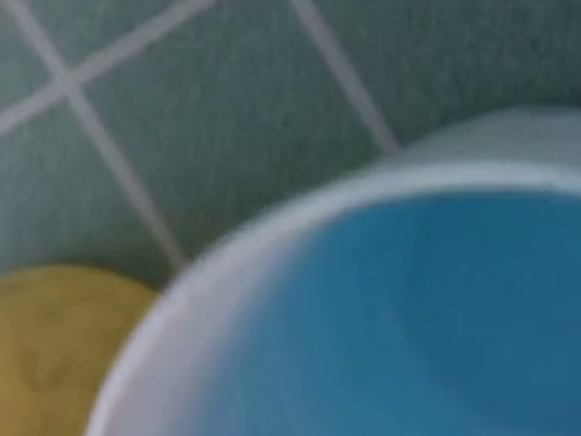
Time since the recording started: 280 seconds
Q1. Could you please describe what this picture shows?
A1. It is a blurry close-up of a round container with a white rim and a blue interior, beside a yellow rounded object on a green surface with pale grid lines.

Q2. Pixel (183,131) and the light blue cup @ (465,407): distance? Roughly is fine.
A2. 6 centimetres.

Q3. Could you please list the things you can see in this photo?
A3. White-rimmed blue container, yellow rounded object, green gridded surface

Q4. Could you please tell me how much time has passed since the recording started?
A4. 280 seconds have passed since the recording started.

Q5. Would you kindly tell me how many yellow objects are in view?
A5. There is one yellow object in view.

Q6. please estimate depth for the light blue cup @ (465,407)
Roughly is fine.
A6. 20 centimetres.

